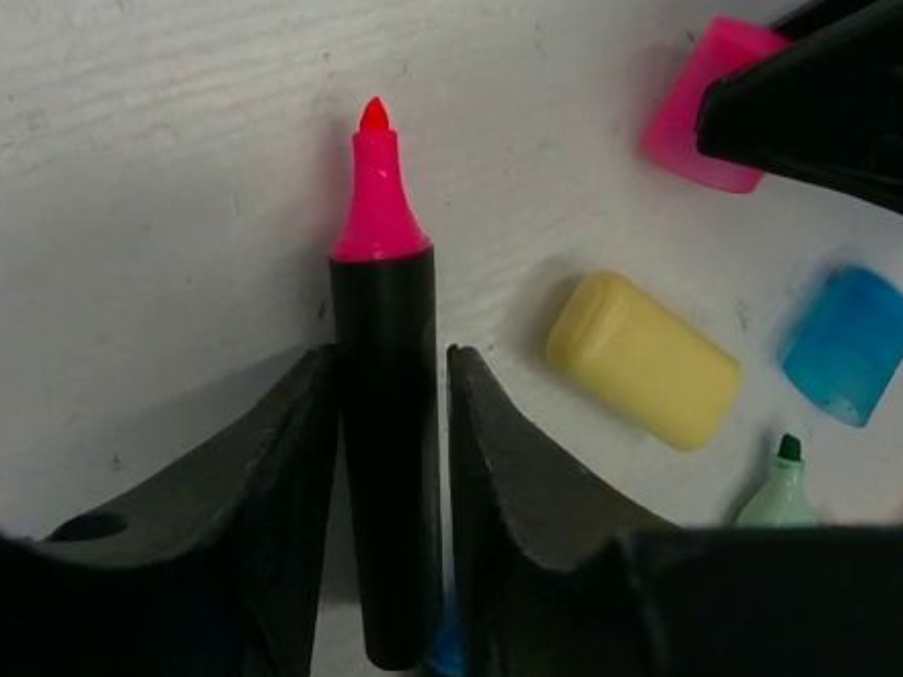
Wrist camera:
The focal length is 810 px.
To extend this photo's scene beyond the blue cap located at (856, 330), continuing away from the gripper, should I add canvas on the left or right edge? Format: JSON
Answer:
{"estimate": "right"}
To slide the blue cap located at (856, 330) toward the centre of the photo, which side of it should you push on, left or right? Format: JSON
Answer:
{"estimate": "right"}
